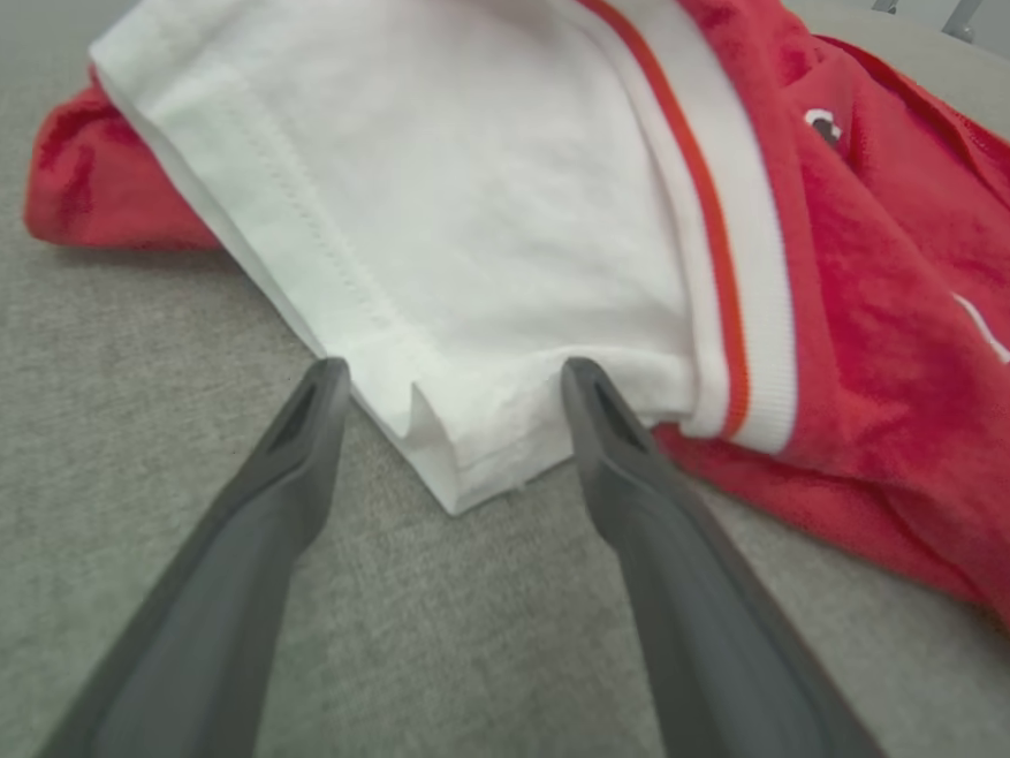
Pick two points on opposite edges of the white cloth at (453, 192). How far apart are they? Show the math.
Actual size ≈ 9.1 cm
Edge pixels: (292, 326), (614, 60)
Size in pixels = √((614 − 292)² + (326 − 60)²) = 418 px
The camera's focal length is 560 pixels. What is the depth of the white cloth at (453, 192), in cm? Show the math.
Depth = focal length × actual size ÷ size in pixels = 560 × 9.1 ÷ 418 = 12.2 cm
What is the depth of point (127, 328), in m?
0.12
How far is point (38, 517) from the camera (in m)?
0.09
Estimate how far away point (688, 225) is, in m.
0.11
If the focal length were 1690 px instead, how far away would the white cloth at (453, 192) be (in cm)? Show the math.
Depth = focal length × actual size ÷ size in pixels = 1690 × 9.1 ÷ 418 = 36.8 cm
